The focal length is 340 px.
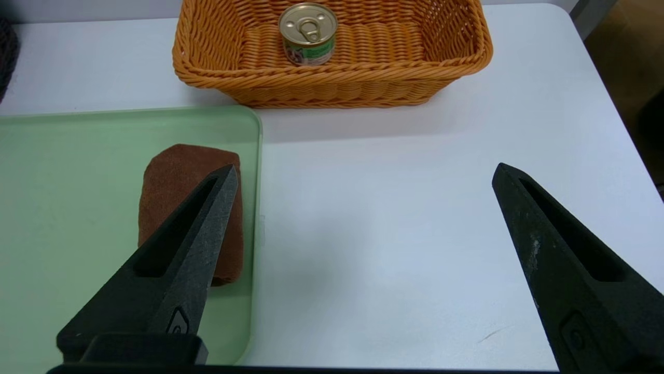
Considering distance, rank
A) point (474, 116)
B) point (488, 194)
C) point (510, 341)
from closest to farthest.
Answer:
point (510, 341) → point (488, 194) → point (474, 116)

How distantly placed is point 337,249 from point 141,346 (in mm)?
269

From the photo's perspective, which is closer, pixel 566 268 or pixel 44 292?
pixel 566 268

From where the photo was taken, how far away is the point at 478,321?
0.948ft

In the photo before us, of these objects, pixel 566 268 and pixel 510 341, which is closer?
pixel 566 268

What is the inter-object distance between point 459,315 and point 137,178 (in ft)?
1.122

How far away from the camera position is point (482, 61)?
0.304 metres

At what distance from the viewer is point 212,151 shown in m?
0.308

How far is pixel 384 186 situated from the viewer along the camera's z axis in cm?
34.6

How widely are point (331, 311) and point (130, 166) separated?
10.18 inches

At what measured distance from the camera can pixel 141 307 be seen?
62mm

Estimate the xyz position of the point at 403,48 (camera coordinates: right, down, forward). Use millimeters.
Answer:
(85, -174, 414)

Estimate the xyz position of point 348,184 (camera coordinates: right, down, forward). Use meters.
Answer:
(0.015, -0.005, 0.347)

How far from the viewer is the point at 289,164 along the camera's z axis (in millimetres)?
358

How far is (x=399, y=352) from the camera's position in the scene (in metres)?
0.279

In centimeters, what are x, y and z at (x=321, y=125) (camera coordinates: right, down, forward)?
(-1.5, -7.2, 37.9)

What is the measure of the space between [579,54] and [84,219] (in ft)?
1.974

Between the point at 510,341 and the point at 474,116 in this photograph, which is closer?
the point at 510,341

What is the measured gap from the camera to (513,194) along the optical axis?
0.341 ft

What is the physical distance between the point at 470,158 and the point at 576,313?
0.306 meters

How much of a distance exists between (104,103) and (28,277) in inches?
7.97

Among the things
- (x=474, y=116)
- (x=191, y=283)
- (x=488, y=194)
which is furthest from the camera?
(x=474, y=116)

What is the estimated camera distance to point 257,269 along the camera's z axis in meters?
0.310
